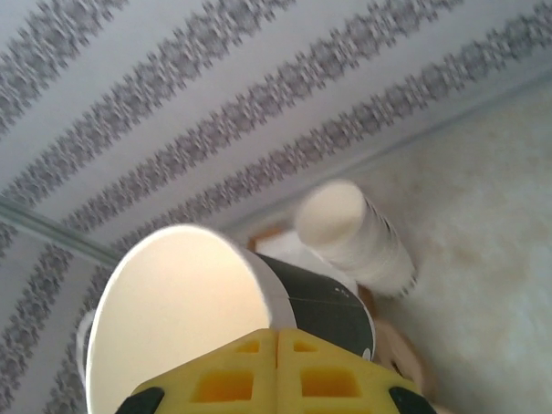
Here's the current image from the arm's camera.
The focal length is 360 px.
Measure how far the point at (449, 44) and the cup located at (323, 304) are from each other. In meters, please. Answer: About 0.531 meters.
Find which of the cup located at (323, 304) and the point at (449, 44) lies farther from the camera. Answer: The point at (449, 44) sits farther back.
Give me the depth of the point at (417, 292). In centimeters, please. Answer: It's roughly 48.8 centimeters from the lens.
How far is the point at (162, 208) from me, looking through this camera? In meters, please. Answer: About 0.822 meters from the camera.
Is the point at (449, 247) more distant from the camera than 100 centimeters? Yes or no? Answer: No.
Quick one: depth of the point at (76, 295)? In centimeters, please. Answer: Around 86.9 centimeters.
